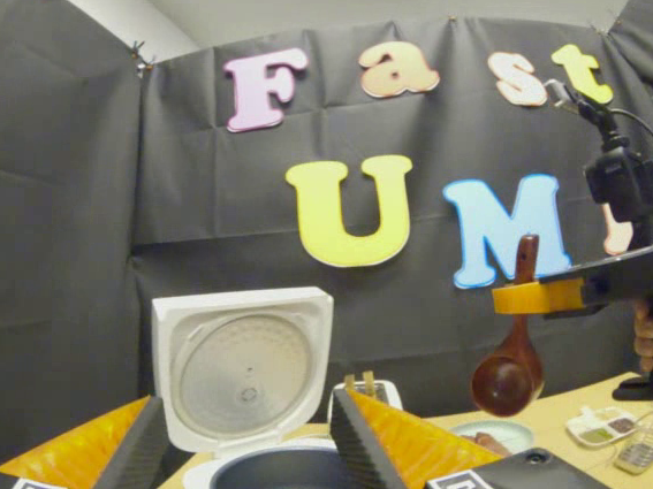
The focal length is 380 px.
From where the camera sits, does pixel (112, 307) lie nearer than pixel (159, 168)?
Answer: yes
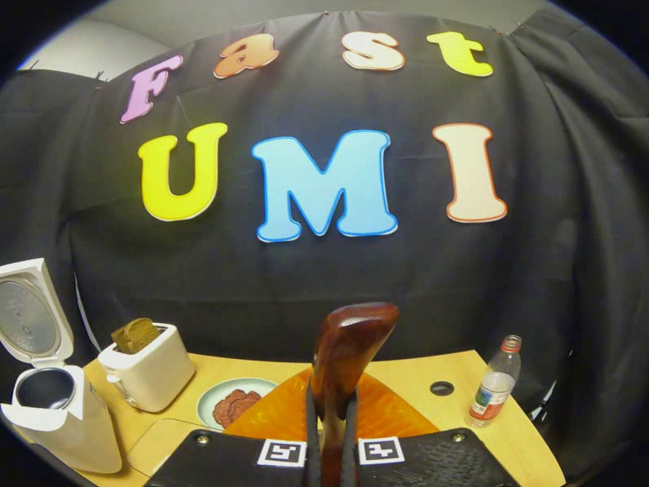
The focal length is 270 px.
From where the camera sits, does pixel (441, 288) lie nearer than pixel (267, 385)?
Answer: no
